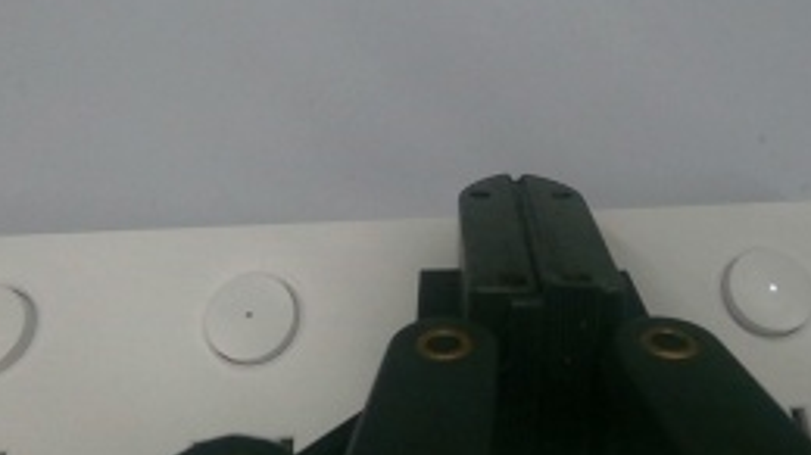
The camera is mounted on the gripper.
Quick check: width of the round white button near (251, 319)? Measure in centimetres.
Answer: 1.4 cm
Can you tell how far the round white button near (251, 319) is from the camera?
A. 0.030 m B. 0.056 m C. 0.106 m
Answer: C
